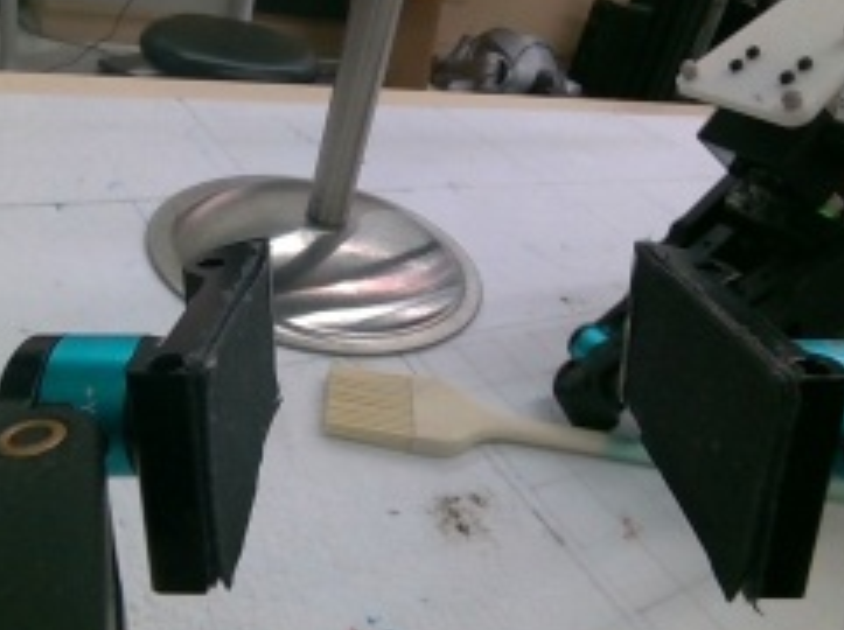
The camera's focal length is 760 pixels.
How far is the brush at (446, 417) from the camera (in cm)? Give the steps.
True span: about 11.1 cm
Edge pixels: (325, 400), (630, 444)
Apparent span = sqrt((630 - 325)^2 + (444 - 400)^2) = 308 px
Distance from the camera = focal length * true span / apparent span = 760 * 11.1 / 308 = 27.4 cm
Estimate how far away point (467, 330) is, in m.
0.319
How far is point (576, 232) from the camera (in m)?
0.433
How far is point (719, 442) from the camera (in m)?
0.079
